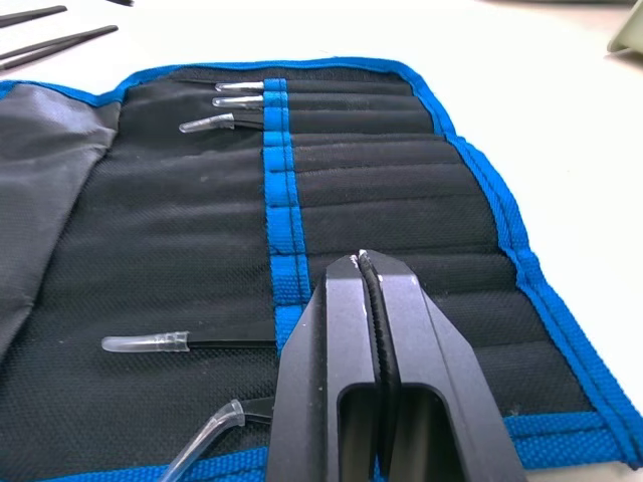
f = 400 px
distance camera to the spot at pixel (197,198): 15.8 cm
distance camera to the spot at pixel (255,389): 10.6 cm
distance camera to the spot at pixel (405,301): 7.1 cm
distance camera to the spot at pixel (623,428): 9.5 cm
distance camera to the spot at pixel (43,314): 12.2 cm
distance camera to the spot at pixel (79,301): 12.5 cm
